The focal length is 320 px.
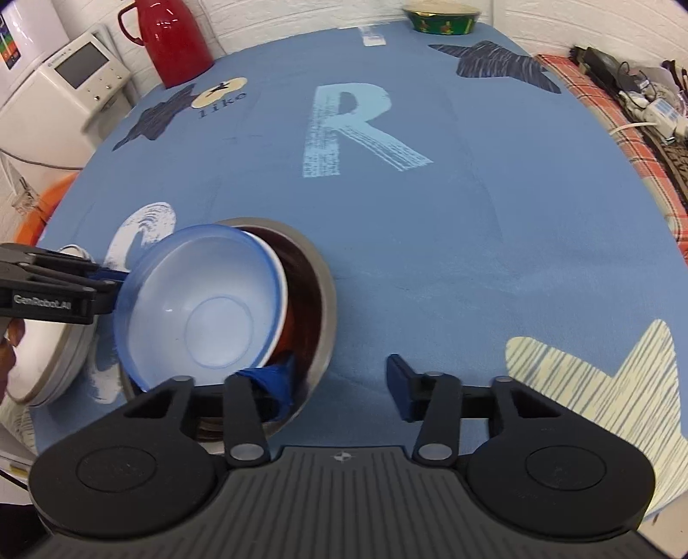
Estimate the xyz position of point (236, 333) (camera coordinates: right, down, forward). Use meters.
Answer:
(-0.054, 0.027, 0.154)

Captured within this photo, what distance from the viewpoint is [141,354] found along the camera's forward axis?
143 mm

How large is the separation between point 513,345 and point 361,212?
0.149 metres

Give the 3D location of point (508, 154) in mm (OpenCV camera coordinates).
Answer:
(156, -120, 259)

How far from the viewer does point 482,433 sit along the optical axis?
138mm

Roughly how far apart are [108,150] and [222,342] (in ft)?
1.947

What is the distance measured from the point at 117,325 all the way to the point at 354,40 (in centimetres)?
62.6

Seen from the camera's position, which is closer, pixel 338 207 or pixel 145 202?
pixel 338 207

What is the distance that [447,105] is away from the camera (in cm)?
31.6

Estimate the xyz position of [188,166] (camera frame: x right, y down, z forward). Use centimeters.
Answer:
(-19.1, -14.0, 34.4)

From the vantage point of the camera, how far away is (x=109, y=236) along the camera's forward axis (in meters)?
0.312

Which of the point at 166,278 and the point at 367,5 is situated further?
the point at 367,5

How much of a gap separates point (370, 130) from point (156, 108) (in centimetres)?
52.4

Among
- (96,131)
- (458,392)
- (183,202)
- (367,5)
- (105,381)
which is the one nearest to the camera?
(458,392)

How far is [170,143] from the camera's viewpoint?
398 mm

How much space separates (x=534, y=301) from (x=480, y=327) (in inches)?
1.73

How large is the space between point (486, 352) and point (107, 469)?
0.621ft

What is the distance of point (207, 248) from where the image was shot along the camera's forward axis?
157 millimetres

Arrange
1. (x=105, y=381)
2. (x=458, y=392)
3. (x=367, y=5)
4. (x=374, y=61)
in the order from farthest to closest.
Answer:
(x=367, y=5)
(x=374, y=61)
(x=105, y=381)
(x=458, y=392)

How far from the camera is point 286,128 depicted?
34.0 centimetres

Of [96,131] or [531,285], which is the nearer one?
[531,285]

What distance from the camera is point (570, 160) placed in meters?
0.244

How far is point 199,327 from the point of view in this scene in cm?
15.7
